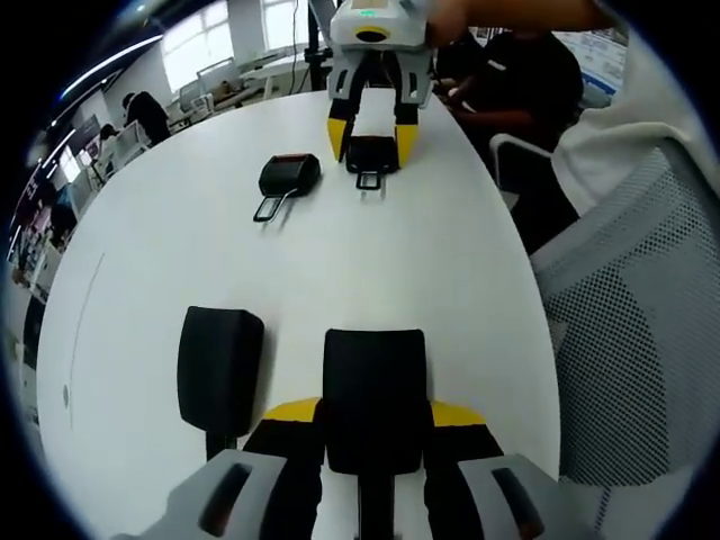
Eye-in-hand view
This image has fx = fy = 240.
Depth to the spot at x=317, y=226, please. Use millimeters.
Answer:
About 181 mm.
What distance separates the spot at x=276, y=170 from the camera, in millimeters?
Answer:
About 188 mm.
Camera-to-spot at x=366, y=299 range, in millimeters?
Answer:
About 151 mm.
